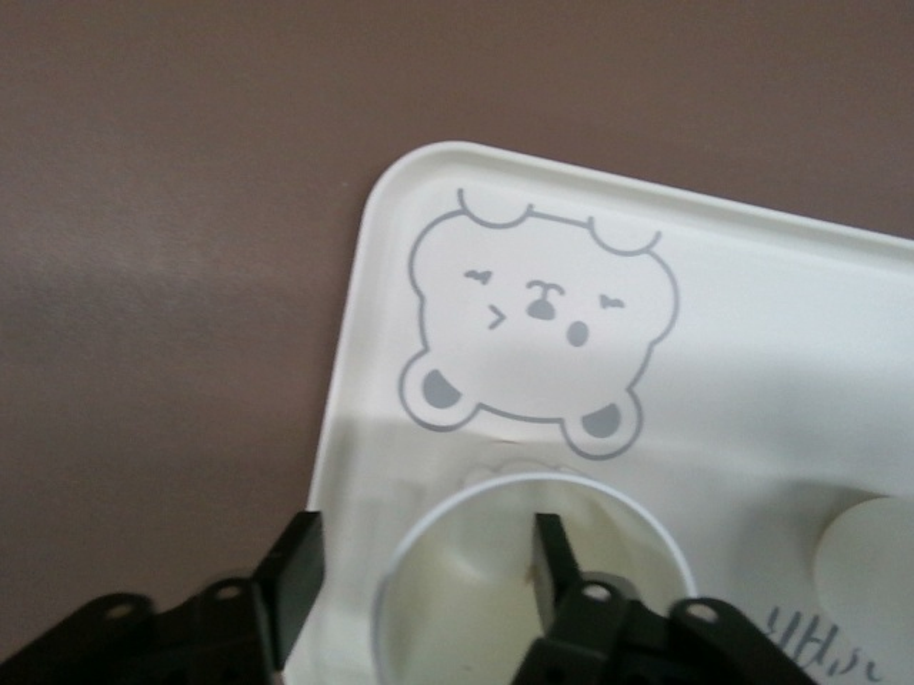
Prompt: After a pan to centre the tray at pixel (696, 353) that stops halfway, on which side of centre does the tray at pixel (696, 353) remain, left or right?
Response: right

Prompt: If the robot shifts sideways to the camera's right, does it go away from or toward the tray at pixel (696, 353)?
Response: toward

